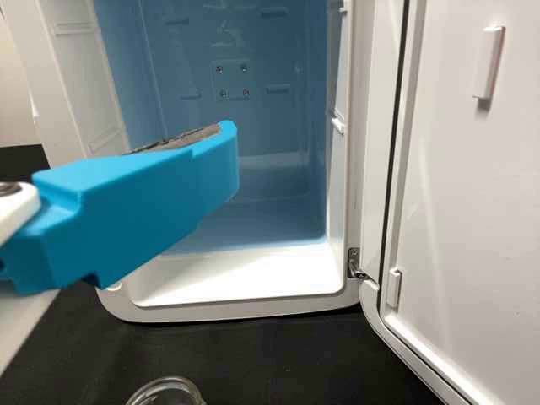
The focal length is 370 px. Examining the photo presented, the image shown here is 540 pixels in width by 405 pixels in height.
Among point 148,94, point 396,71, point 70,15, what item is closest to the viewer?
point 396,71

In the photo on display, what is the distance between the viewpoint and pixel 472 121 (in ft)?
0.681

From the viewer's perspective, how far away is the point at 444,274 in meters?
0.253

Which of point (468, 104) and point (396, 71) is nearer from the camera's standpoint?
point (468, 104)

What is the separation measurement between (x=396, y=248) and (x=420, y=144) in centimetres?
8.7

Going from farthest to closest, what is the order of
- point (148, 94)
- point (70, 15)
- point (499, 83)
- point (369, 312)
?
point (148, 94) > point (369, 312) > point (70, 15) > point (499, 83)

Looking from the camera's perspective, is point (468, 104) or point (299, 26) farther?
point (299, 26)

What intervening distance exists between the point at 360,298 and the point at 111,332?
0.826 ft

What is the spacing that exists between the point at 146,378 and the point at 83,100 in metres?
0.243

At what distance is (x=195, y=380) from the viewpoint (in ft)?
1.055

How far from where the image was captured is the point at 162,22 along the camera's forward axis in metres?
0.430

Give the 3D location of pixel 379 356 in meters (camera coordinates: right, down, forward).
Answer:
(0.100, 0.136, 0.328)

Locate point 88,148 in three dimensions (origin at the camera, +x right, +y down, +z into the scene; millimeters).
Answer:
(-146, -44, 302)

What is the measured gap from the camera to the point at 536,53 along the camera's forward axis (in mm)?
170

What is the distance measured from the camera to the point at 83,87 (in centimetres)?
30.0

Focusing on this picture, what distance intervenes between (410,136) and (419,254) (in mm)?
86

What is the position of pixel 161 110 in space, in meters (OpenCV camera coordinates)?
(-0.134, -0.117, 0.470)

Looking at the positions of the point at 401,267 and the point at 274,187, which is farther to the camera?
the point at 274,187

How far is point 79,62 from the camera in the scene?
298mm

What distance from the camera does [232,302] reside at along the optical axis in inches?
14.35

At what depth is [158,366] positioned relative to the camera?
1.105 ft

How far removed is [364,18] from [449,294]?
200 mm

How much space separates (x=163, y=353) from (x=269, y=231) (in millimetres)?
184
